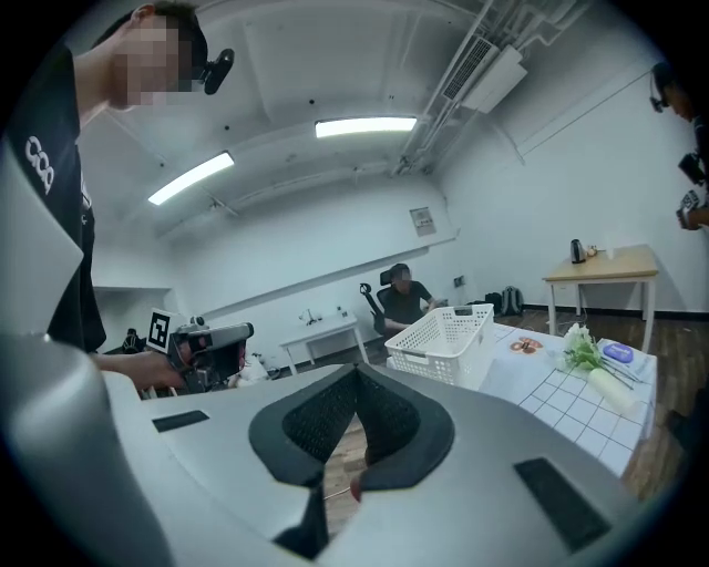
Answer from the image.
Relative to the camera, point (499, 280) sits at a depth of 2.39 m.
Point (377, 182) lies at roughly 2.98 m from the camera.
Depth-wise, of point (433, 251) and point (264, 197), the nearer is point (264, 197).
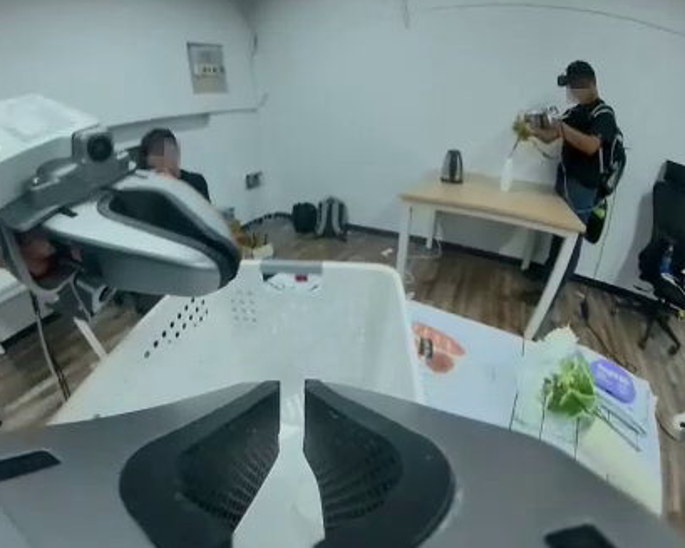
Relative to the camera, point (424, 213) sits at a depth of 2.40 m.
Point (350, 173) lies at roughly 2.56 m from the camera.
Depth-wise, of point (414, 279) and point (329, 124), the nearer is point (414, 279).
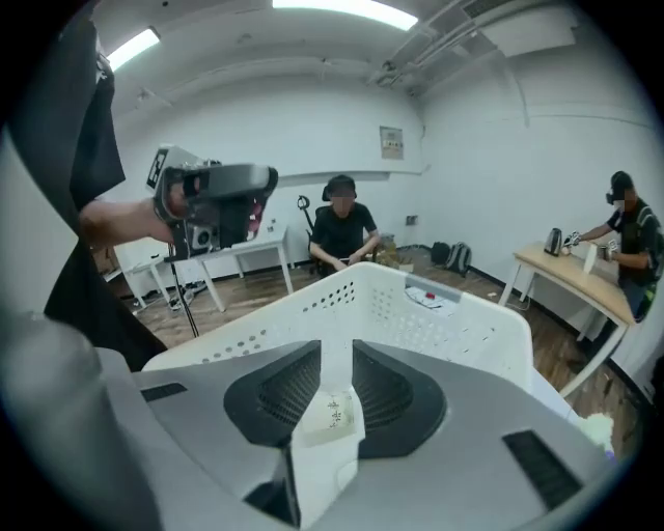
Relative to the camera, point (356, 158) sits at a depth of 2.14 m.
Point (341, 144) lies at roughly 2.01 m from the camera.
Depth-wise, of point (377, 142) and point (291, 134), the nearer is point (291, 134).
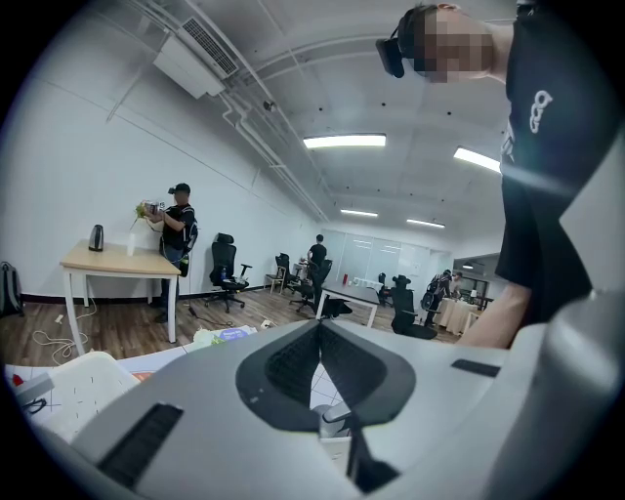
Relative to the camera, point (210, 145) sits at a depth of 1.75 m.
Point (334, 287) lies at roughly 2.20 m from the camera.
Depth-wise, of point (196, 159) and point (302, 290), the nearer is point (196, 159).
